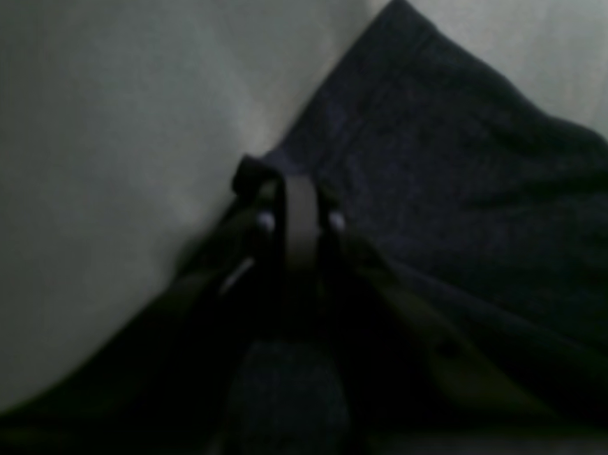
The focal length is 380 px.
Operator: Depth to point (488,100), please. (Unit: centimetres) Digits only.
Robot: 18.7
Operator: Next: depth of the cloth at (498,215) minus depth of the table at (45,146). (Unit: centimetres) Digits only.
Robot: 3.8
Operator: How much distance lies between the table at (45,146) and the cloth at (498,215), point to point (centimetres)? Digits only.
Robot: 20.3
Operator: Between point (474,288) and point (552,47), which is nearer the lens?
Robot: point (474,288)
Operator: More than 30 cm between the camera and point (405,182)? Reply YES or NO.
Robot: NO
Operator: I want to know how far point (474,288) is from point (477,237). (Unit: centimetres) Digits only.
Robot: 2.4
